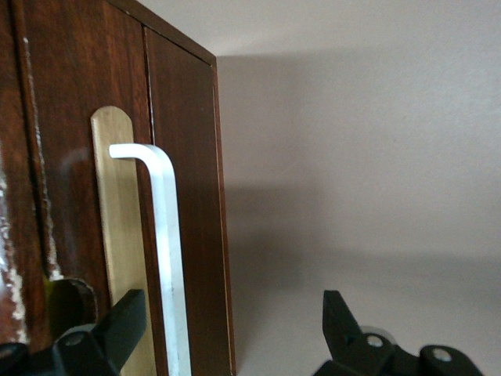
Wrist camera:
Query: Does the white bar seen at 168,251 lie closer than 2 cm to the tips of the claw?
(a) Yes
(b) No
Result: (b)
